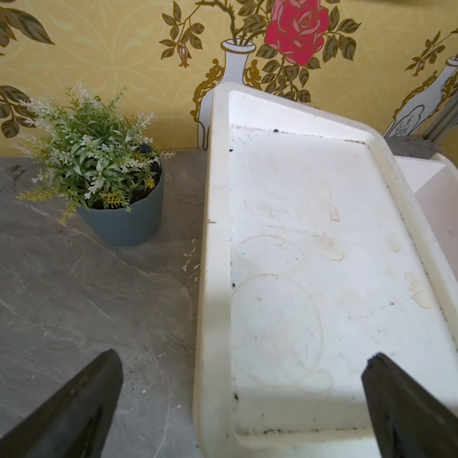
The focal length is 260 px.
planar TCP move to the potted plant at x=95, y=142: Left 164 mm, then up 32 mm.
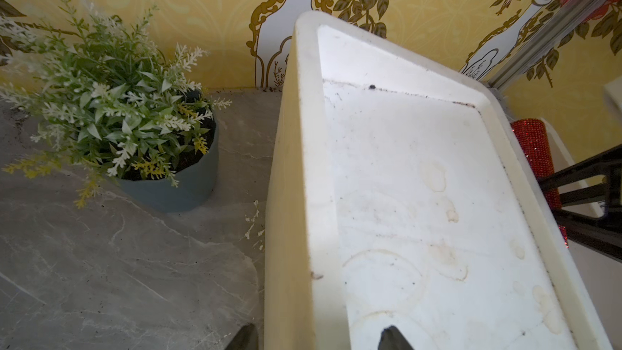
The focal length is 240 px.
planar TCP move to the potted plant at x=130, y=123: Left 161 mm, then up 51 mm.
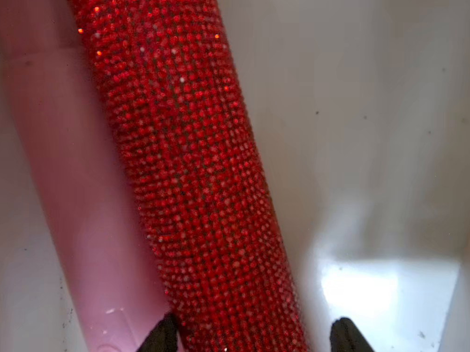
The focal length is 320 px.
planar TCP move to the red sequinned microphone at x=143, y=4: Left 28 mm, then up 84 mm.
